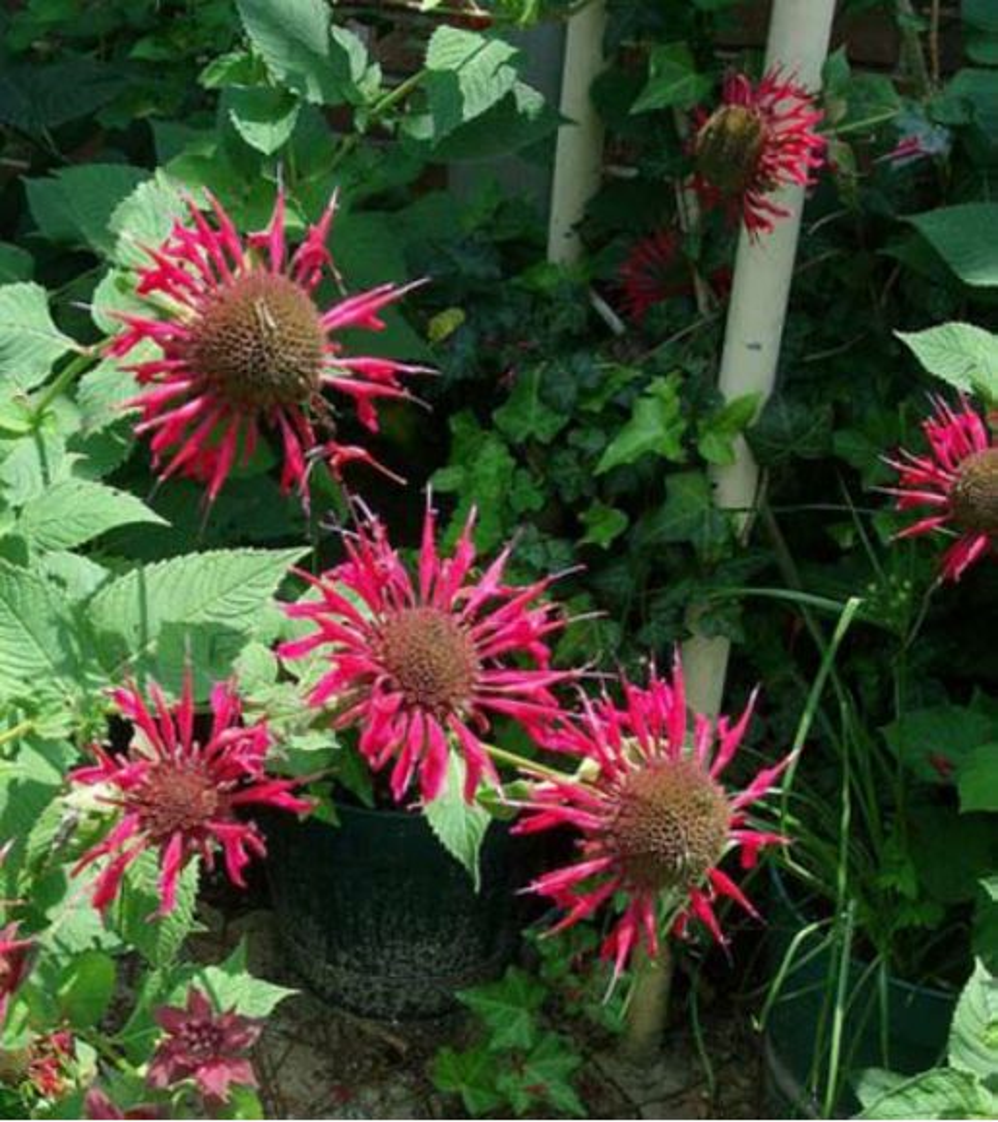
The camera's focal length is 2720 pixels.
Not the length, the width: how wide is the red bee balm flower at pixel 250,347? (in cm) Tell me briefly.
Maybe 7.2 cm.
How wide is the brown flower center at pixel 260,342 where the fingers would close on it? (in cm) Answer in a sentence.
It measures about 3.1 cm.
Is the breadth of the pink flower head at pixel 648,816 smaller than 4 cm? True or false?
False.
